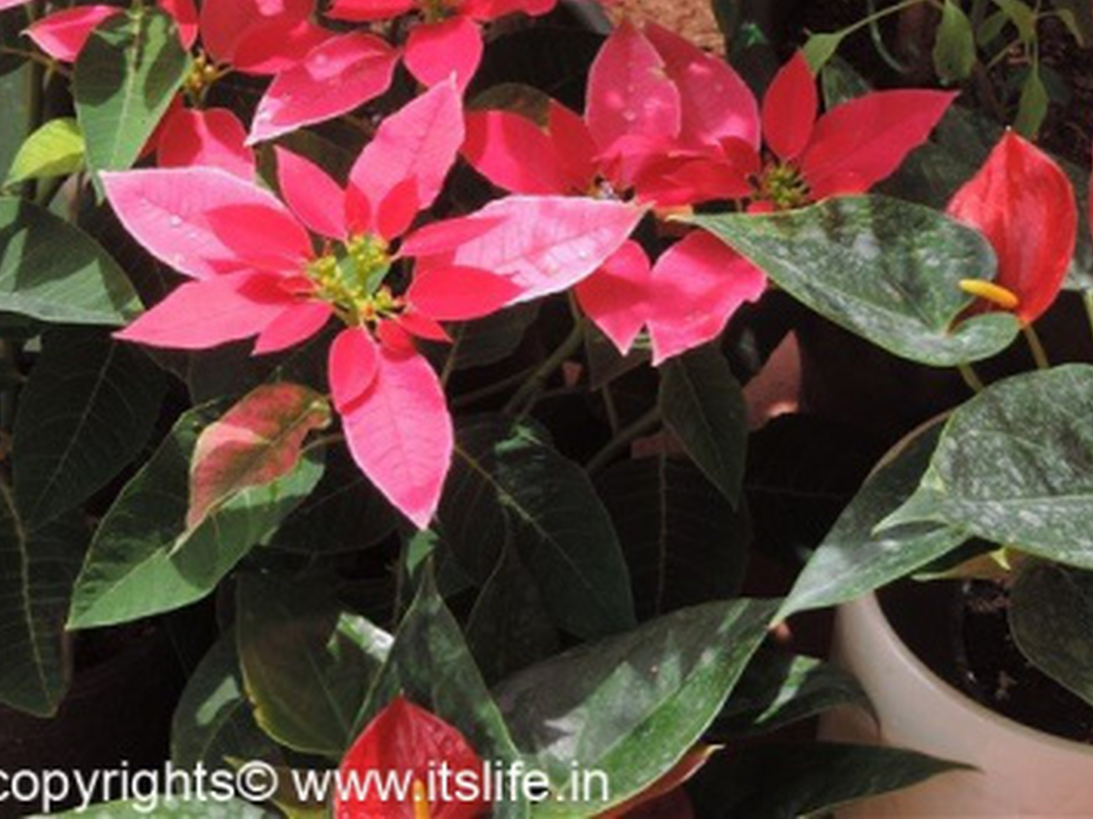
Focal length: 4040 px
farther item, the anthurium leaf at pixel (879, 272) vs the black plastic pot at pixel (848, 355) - the black plastic pot
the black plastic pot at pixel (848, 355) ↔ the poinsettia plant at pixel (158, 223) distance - 0.55 meters
